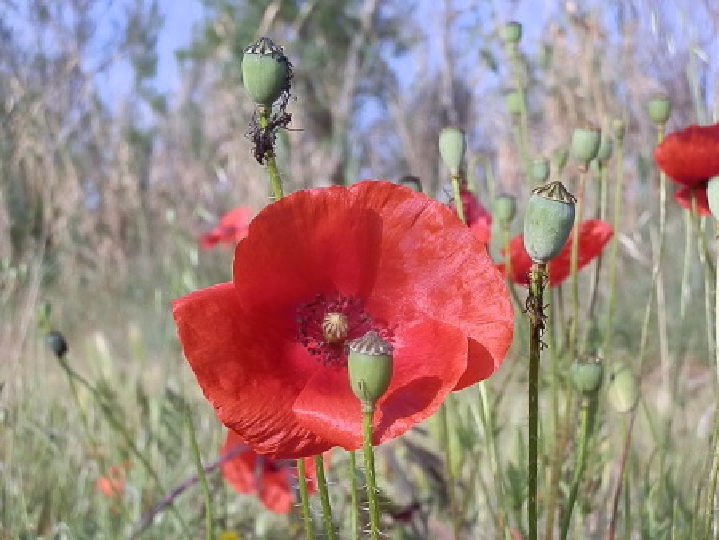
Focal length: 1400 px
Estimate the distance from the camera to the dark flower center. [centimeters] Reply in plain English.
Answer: It's 30.4 cm away.
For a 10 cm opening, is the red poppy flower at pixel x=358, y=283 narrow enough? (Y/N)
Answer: Y.
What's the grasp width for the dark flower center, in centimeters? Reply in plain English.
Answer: That'd be about 1.9 cm.
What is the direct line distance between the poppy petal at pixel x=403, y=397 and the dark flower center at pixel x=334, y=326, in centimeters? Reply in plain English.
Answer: I'd say 2.8 cm.
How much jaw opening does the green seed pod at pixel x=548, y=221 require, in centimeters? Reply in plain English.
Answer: That'd be about 0.9 cm.
